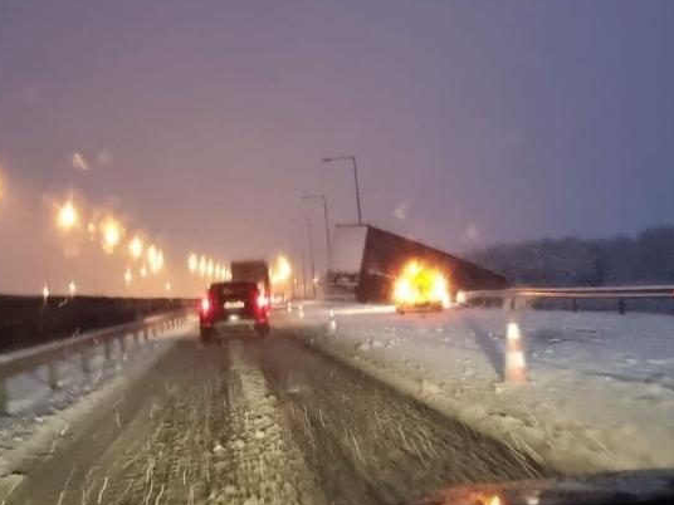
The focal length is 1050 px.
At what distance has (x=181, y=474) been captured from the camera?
947 centimetres

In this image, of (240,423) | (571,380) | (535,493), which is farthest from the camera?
(571,380)

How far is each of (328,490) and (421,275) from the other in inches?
1607

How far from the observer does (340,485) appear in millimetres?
8516

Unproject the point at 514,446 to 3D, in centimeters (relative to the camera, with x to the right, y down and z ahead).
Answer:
(172, 187, 1015)

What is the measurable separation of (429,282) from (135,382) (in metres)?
29.9

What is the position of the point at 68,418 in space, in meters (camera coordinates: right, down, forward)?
(-3.71, 2.30, 14.38)

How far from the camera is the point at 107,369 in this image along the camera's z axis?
77.3 feet

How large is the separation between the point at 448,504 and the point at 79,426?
9109mm

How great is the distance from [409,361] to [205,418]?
7.98m

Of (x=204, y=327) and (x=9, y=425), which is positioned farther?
(x=204, y=327)

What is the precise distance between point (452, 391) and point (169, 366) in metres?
10.3

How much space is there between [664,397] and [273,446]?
4.94 m

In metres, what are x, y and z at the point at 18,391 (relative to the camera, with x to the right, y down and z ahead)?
(-5.82, 2.54, 18.97)

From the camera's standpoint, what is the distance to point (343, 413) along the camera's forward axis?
13269 mm

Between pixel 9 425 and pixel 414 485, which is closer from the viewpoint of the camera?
pixel 414 485

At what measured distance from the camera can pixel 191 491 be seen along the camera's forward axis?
340 inches

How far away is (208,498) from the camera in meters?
8.32

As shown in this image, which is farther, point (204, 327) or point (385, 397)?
point (204, 327)

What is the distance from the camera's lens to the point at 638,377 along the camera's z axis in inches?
588

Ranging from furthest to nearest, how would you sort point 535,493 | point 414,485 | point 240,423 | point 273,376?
point 273,376, point 240,423, point 414,485, point 535,493

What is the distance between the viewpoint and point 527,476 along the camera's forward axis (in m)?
8.56

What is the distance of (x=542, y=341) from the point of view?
2351 cm
